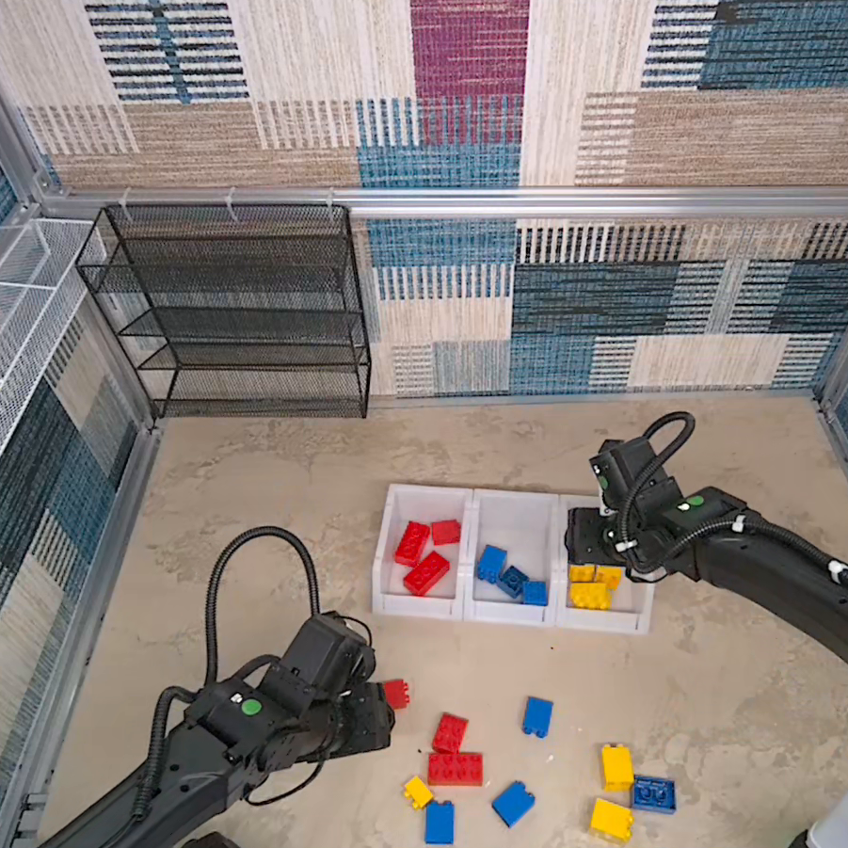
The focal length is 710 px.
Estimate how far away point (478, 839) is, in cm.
79.9
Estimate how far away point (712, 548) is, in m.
0.617
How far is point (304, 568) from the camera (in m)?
0.744
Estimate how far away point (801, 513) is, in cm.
107.2
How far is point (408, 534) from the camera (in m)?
1.032
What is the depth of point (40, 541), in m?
0.962
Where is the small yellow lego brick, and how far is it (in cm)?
(418, 794), 81.9 cm
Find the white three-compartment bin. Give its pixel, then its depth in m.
(441, 550), 1.020 m
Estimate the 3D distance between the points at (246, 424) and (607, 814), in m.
0.807
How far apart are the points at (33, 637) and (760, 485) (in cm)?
105.9
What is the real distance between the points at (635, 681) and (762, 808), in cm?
19.5
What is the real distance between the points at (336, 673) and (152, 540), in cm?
54.4
